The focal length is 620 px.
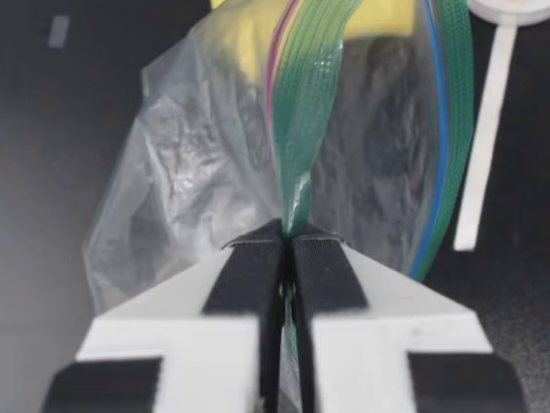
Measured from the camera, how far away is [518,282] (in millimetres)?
276

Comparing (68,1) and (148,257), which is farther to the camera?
(68,1)

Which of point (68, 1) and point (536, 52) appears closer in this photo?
point (536, 52)

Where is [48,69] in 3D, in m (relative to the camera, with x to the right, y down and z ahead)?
(-0.127, -0.077, 0.351)

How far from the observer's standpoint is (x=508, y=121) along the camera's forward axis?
0.29 m

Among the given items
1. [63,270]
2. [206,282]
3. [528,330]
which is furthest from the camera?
[63,270]

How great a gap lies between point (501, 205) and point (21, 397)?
0.26 m

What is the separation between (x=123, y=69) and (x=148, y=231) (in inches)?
3.84

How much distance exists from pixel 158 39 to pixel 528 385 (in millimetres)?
253

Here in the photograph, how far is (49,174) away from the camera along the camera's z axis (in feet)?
1.12

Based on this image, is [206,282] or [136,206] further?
[136,206]

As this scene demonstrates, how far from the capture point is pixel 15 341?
1.091ft

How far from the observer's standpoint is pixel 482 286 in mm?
279

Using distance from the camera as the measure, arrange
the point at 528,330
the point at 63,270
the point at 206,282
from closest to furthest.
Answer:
the point at 206,282
the point at 528,330
the point at 63,270

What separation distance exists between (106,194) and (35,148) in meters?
0.05

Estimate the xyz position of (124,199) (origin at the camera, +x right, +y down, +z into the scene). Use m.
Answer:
(-0.077, -0.003, 0.317)

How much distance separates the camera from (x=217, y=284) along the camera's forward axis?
8.1 cm

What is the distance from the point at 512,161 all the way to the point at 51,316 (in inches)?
9.67

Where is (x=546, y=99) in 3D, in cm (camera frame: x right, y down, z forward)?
(12.6, -5.0, 28.3)

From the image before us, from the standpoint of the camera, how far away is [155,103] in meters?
0.32

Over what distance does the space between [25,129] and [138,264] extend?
11.3 centimetres

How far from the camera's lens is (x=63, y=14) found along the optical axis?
0.35 metres

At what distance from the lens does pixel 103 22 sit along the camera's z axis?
13.63 inches
